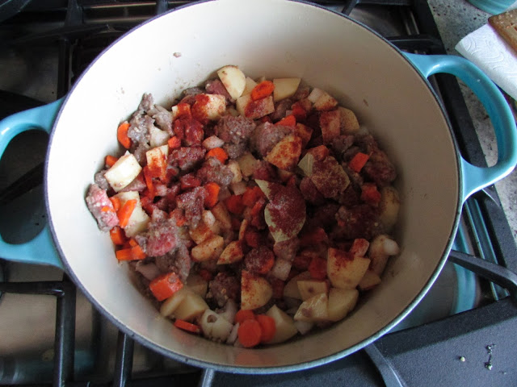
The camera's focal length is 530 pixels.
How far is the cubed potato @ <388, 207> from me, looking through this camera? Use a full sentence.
Relative to the camera, the cubed potato @ <388, 207> sits at a depth of 0.41 meters.

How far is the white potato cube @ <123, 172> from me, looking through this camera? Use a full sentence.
Relative to the camera, the white potato cube @ <123, 172> sits at a depth of 0.40 meters.

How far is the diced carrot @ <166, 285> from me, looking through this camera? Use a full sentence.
Relative to the camera, the diced carrot @ <166, 285> sits at a depth of 0.37 meters.

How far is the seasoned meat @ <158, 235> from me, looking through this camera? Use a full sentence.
Relative to the camera, the seasoned meat @ <158, 235> sits at a depth of 0.39 meters.

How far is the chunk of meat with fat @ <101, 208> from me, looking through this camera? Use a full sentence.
Relative to the camera, the chunk of meat with fat @ <101, 208> sits at a depth of 0.38 meters.

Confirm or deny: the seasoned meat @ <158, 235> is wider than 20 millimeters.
yes

